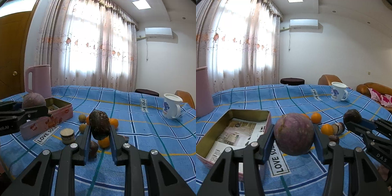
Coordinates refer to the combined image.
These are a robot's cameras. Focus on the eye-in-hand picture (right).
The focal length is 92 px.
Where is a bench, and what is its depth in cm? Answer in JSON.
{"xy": [292, 81], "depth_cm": 212.8}
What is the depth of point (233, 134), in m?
0.211
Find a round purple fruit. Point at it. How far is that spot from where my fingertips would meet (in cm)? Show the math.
Where the fingertips would meet: pixel (293, 127), depth: about 13.1 cm
Round purple fruit: pixel (294, 134), depth: about 8.2 cm
Ahead = object depth - fingertip depth = 8.2 - 13.1 = -4.9 cm
Right of the fingertips: about 0.1 cm
Down from the fingertips: about -0.6 cm
Straight-line distance = sqrt(ahead^2 + right^2 + down^2) = sqrt((-4.9)^2 + 0.1^2 + (-0.6)^2) = 4.9 cm
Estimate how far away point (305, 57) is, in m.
2.346
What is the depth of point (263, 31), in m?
1.433
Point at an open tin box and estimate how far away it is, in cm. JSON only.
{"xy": [238, 132], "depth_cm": 22.1}
